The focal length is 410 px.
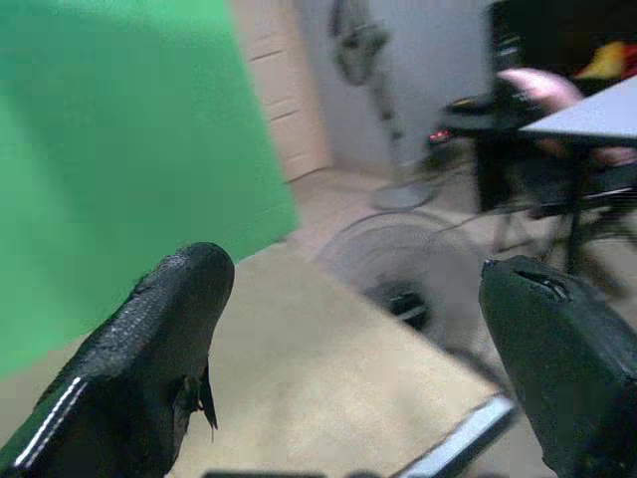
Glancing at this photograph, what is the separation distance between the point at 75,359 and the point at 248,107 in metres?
0.430

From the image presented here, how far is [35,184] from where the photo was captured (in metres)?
0.382

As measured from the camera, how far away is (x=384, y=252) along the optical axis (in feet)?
2.869

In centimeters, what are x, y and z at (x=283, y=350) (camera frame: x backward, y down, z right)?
(-34.4, 9.5, -3.3)

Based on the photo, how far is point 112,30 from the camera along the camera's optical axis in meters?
0.379

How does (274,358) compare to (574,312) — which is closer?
(574,312)

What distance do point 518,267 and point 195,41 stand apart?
42.3 cm

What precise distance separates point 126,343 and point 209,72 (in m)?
0.422

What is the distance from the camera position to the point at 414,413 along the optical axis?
0.256 m

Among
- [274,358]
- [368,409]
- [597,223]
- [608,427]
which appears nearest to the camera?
[608,427]

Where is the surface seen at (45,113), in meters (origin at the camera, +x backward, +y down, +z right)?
(-0.372, -0.117, -0.257)

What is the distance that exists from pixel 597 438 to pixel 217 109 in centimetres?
44.2

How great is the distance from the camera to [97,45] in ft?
1.235

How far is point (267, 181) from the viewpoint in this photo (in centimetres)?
48.7

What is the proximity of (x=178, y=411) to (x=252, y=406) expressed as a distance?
24.8 cm

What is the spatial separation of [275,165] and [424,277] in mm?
490

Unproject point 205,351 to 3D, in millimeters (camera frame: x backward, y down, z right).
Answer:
(-86, 24, -25)

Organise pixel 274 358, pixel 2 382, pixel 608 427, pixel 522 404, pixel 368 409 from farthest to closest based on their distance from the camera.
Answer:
pixel 2 382, pixel 274 358, pixel 368 409, pixel 522 404, pixel 608 427

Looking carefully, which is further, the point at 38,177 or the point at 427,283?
the point at 427,283

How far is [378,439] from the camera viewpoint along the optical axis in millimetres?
248

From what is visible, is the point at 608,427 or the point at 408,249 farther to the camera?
the point at 408,249

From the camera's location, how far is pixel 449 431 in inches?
9.45

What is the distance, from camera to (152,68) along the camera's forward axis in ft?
1.317
